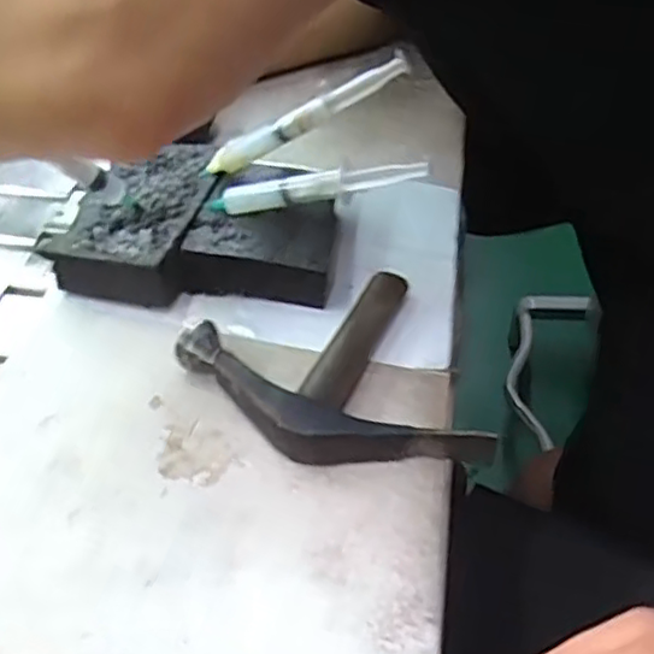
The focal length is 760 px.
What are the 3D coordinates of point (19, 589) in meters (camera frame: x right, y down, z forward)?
(-0.135, 0.116, 0.342)

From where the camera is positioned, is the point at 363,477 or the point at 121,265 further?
the point at 121,265

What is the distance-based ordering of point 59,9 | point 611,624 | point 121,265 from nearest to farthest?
point 59,9, point 611,624, point 121,265

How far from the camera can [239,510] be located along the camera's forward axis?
0.367 m

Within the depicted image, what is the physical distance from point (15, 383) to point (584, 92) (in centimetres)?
45.0

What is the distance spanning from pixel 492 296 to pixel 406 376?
939 millimetres

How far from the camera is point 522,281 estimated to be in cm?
129.2

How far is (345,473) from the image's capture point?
38.0 cm

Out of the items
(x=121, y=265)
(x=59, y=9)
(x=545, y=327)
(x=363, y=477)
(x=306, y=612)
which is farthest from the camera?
(x=545, y=327)

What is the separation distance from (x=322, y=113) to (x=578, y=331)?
1.009 m

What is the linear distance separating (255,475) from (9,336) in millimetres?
240

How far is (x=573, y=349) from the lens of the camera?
137.0 centimetres

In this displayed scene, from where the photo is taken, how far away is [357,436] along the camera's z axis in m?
0.372

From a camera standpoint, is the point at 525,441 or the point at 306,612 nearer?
the point at 306,612

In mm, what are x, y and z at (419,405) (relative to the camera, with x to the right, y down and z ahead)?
(49, 42, 409)

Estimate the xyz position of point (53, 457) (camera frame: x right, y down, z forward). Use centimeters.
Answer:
(-13.9, 6.6, 39.0)

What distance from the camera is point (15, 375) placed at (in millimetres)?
433

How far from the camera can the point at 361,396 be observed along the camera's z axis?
414 mm

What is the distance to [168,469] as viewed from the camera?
38.3 cm

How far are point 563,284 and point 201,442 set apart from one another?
1.027m

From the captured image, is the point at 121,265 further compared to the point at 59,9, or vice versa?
the point at 121,265

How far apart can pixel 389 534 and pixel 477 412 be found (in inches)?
33.34

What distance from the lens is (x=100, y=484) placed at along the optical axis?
377mm
